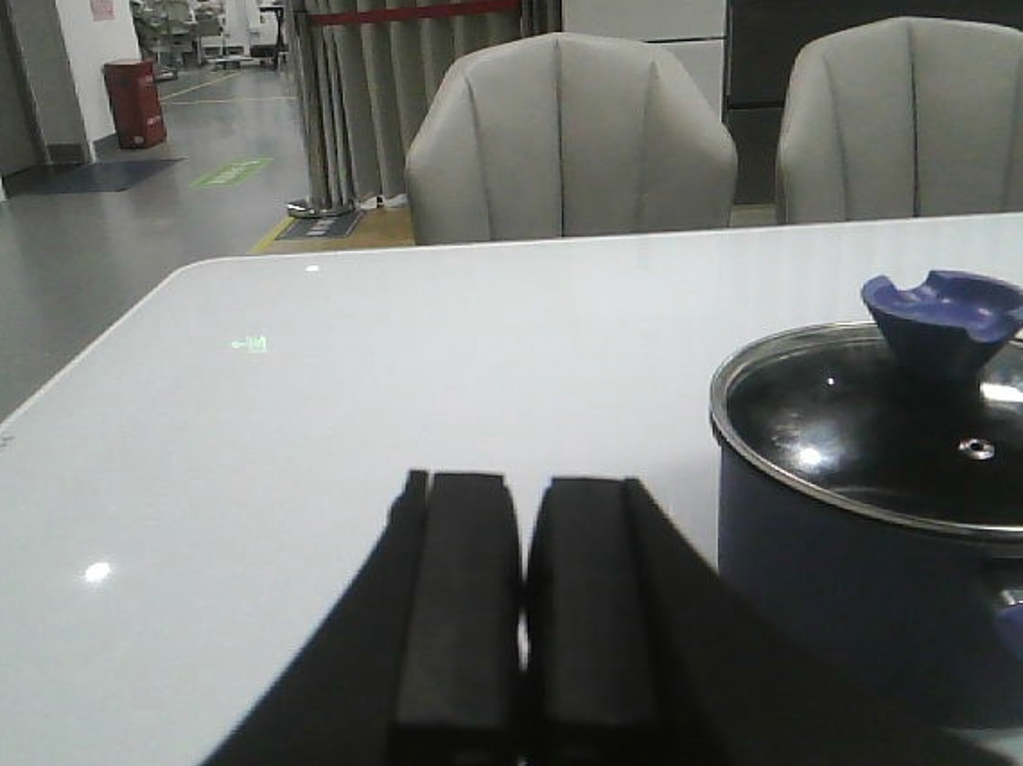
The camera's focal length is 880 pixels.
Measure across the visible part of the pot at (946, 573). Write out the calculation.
True size ≈ 15.0 cm
Edge pixels: (909, 291), (909, 704)
Size in the image = 704 − 291 = 413 px
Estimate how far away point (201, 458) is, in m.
0.526
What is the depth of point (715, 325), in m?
0.674
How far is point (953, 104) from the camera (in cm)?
126.0
